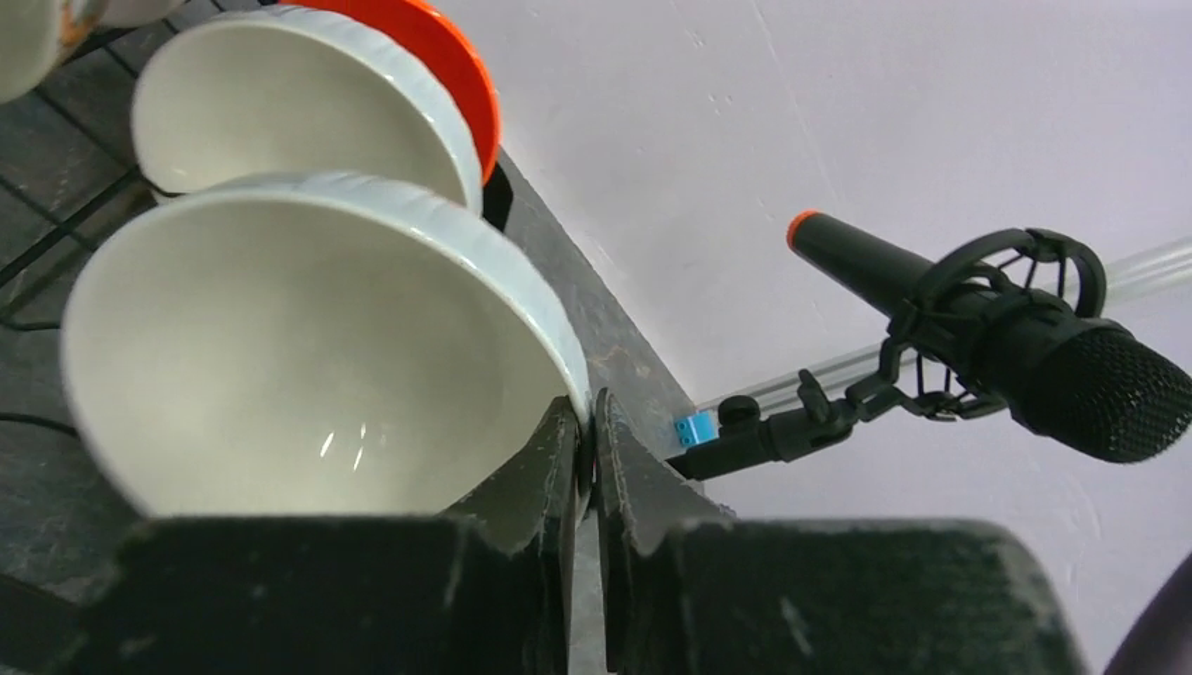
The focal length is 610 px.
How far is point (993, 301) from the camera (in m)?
0.25
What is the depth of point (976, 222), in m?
0.59
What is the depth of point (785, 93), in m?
0.52
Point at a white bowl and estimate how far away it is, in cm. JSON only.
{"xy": [325, 355], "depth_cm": 18.0}
